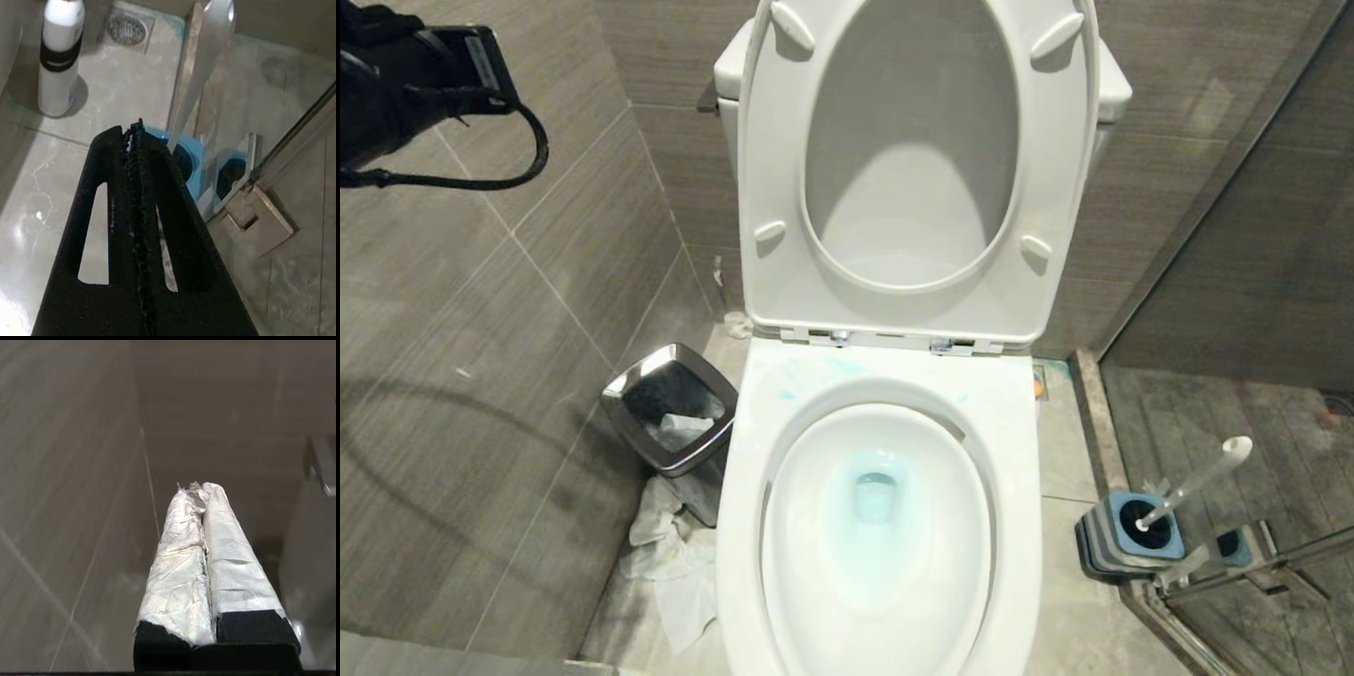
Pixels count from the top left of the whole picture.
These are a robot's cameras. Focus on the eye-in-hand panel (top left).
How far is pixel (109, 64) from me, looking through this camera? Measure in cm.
Around 90.9 cm.
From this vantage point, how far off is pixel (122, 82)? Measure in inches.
Around 35.5 in.
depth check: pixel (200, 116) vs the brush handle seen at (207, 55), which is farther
Pixel (200, 116).
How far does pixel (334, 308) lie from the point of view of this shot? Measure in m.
Around 0.785 m.
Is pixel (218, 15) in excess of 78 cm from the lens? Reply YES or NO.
NO.
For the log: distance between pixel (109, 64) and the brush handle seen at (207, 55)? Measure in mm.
Around 478 mm.
